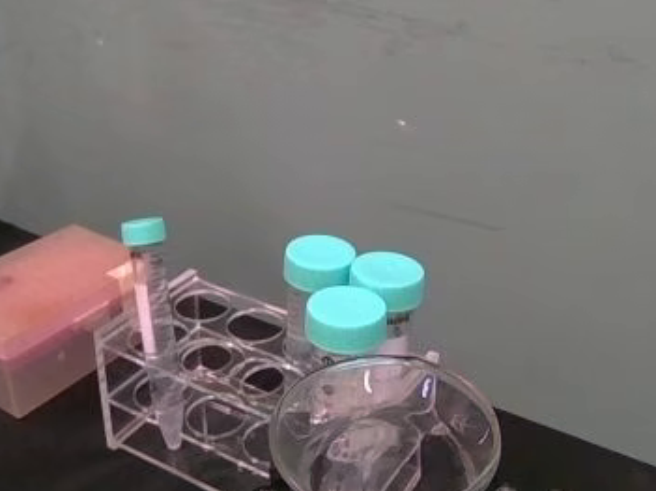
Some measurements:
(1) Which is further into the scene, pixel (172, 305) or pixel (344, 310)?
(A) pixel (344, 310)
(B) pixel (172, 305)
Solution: B
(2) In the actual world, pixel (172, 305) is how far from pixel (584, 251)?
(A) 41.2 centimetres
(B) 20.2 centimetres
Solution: A
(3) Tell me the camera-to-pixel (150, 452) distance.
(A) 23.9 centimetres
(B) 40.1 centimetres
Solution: B
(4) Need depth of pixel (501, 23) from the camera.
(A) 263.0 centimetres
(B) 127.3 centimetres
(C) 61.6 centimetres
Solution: C
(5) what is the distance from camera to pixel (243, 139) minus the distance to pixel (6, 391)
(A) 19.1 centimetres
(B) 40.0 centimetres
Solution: B
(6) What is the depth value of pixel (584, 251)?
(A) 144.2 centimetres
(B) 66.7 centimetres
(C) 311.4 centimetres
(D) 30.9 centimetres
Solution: B
